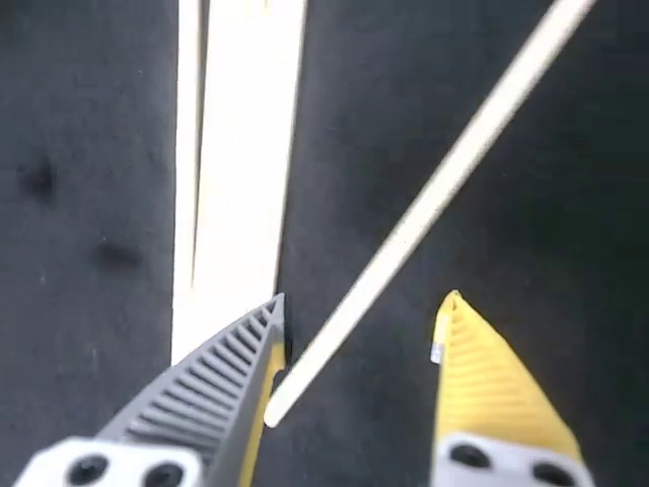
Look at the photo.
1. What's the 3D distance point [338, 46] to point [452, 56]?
Roughly 1.3 inches.
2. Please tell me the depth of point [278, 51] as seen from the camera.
The depth is 5.4 inches.
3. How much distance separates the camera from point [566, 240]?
5.7 inches from the camera.
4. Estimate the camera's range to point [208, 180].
It's roughly 6.0 inches from the lens.
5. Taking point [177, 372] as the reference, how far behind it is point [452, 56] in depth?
Approximately 1.3 inches.
